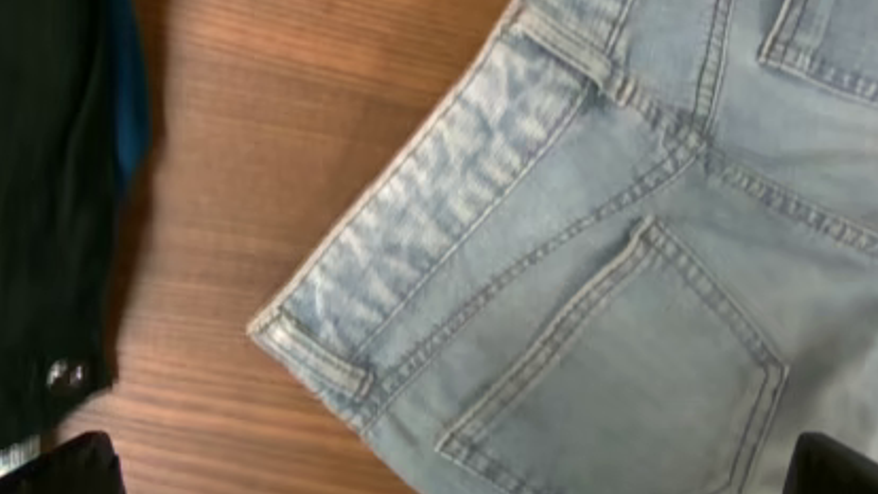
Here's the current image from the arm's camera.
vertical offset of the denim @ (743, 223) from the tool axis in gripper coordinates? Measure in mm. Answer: 58 millimeters down.
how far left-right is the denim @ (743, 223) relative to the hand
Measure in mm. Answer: 123 millimeters to the right.
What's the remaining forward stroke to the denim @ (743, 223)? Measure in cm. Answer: 19.7 centimeters.
